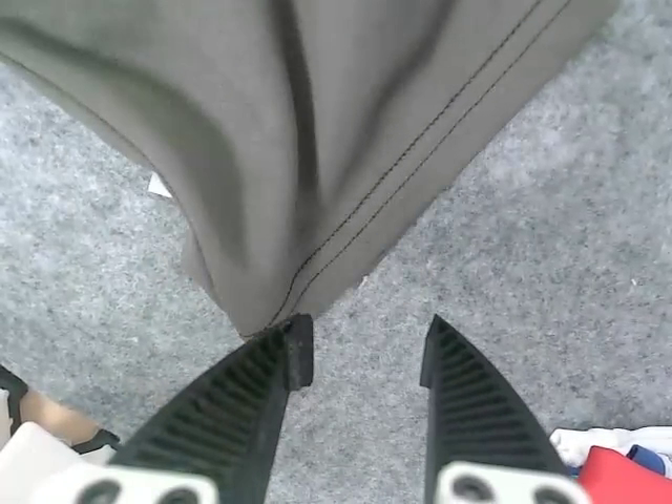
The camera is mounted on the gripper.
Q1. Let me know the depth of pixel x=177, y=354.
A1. Around 19.4 cm

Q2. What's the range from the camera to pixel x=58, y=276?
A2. Around 18.0 cm

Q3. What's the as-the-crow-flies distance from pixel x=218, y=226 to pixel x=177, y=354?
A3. Around 6.2 cm

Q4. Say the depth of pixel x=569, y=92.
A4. Around 16.7 cm

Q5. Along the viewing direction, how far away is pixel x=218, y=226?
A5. Around 16.9 cm

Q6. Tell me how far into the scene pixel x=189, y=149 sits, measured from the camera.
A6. Around 16.3 cm

